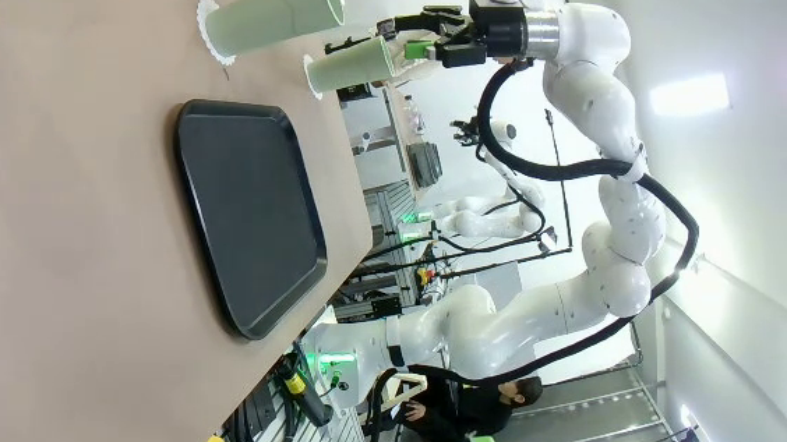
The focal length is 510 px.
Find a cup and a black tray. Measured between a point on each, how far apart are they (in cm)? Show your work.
Cup: at (300, 4), depth ≈ 53.9 cm
Black tray: at (237, 155), depth ≈ 59.5 cm
Difference in the image plane ≈ 19.1 cm
Depth difference = 59.5 − 53.9 = 5.6 cm
Straight-line distance = √(difference in the image plane² + depth difference²) = √(19.1² + 5.6²) = 19.9 cm
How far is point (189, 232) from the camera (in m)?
0.462
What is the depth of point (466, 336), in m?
0.942
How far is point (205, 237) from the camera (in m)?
0.473
